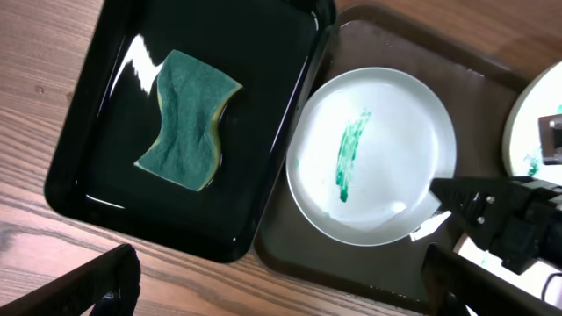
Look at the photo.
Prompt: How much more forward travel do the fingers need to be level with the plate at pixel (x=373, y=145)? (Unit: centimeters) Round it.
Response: Approximately 21cm.

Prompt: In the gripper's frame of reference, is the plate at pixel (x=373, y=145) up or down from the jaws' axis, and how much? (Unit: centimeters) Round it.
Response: Down: 5cm.

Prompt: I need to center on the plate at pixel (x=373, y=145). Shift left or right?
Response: Right.

